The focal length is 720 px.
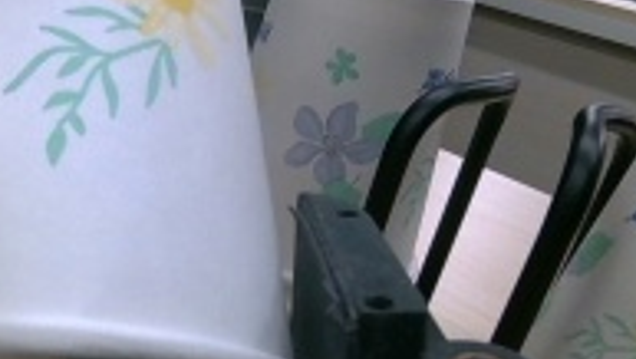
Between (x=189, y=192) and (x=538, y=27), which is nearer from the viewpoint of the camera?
(x=189, y=192)

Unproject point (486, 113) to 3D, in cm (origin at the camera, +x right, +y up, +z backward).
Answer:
(4.8, 1.9, -22.2)

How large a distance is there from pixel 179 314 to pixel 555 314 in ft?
0.43

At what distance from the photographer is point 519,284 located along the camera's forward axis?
162 mm

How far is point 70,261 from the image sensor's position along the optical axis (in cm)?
6.3

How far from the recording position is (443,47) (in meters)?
0.19

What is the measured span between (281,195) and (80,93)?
0.409 ft

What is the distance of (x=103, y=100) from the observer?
70mm

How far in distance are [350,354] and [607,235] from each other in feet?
0.37

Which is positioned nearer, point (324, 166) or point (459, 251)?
point (324, 166)

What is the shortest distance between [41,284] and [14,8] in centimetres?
2.9

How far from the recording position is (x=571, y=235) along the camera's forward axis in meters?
0.15

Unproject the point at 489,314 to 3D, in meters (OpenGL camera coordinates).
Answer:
(0.080, -0.065, -0.358)

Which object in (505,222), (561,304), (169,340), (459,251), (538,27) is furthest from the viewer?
(538,27)

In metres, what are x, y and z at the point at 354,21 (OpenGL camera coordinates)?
(0.008, 0.038, -0.180)

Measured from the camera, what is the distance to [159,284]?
0.224 ft

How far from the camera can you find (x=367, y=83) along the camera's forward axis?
183mm

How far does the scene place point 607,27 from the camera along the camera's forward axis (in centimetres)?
152.1

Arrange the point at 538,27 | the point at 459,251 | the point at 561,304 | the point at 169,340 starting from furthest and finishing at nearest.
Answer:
the point at 538,27 > the point at 459,251 > the point at 561,304 > the point at 169,340

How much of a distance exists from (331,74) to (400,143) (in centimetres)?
2.9

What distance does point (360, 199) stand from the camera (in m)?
0.19

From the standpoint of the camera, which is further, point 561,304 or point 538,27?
point 538,27

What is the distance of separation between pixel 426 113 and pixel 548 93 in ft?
4.93
